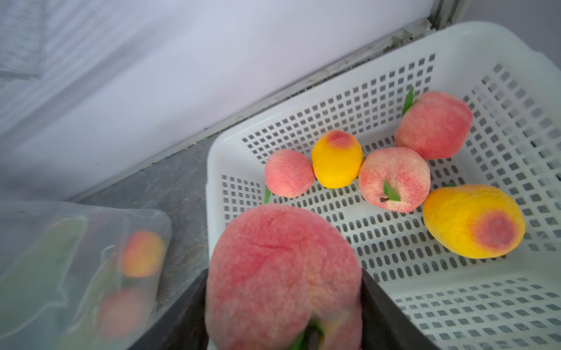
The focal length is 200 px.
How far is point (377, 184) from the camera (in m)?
0.22
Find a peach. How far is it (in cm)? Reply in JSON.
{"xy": [283, 280], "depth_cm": 6.7}
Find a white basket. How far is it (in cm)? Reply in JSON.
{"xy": [484, 304], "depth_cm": 17.9}
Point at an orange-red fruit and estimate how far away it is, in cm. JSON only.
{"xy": [396, 165], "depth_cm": 21.2}
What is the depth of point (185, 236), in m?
0.38
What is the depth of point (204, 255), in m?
0.35
